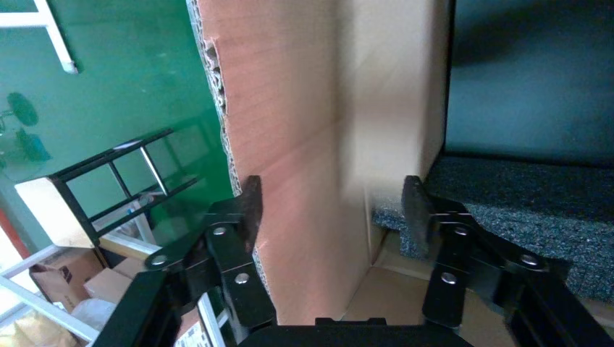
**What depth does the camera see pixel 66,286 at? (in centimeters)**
I'd say 123.0 cm.

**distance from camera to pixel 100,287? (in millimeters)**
1113 mm from the camera.

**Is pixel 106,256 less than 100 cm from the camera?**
No

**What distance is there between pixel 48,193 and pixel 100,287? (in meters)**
Straight line: 0.375 m.

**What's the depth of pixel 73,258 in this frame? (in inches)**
Roughly 49.9 in.

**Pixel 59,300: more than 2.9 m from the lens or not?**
No

